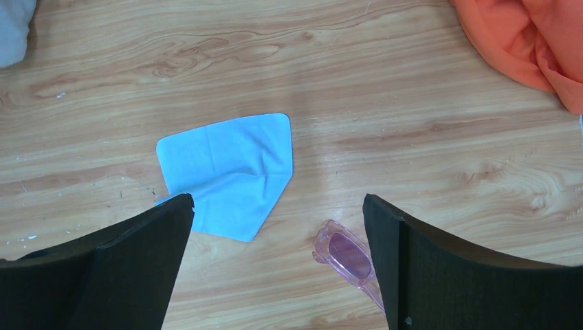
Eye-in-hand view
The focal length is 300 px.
Prompt: Compared to 23 centimetres, is the light blue cloth located at <225, 159> wider? (Y/N)
Response: N

Prompt: Let me know the depth of the light blue cloth located at <225, 159>. In centimeters, please. Just the number.
Response: 30.2

